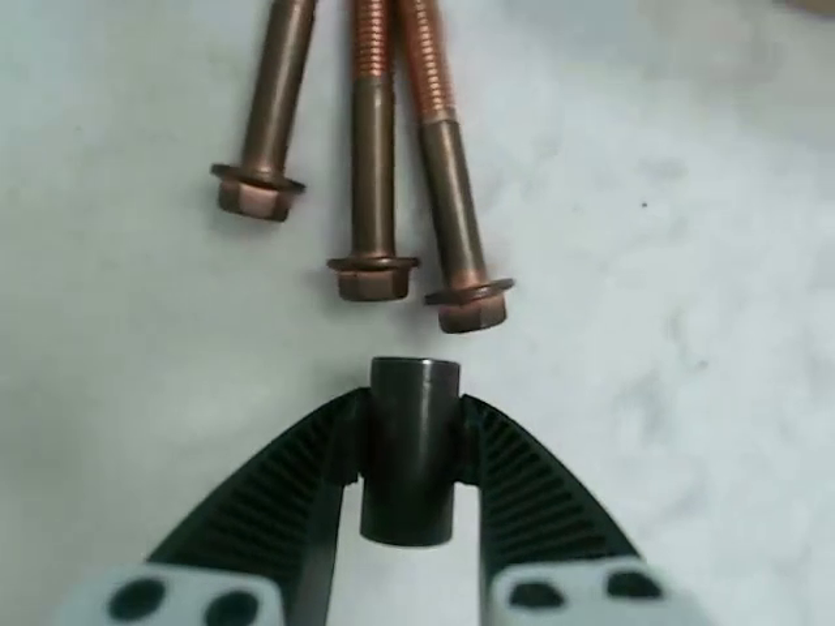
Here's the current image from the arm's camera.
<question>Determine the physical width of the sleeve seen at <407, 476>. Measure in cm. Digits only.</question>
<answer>1.8</answer>
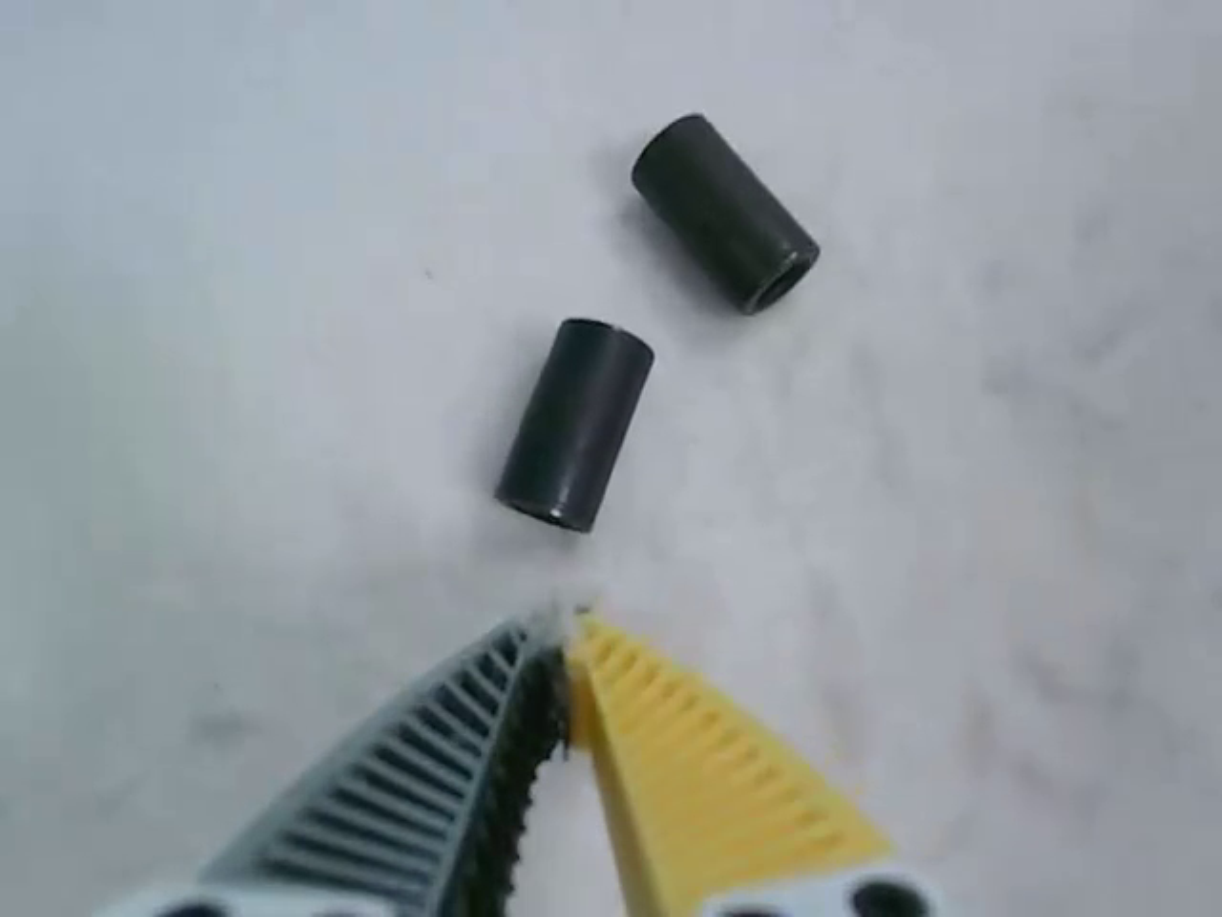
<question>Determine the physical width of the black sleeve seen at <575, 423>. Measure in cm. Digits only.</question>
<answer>1.7</answer>
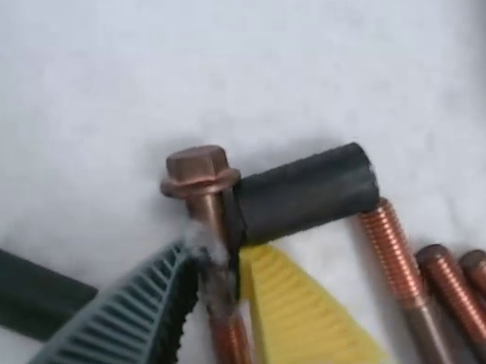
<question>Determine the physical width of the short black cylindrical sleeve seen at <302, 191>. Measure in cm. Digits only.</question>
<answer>1.8</answer>
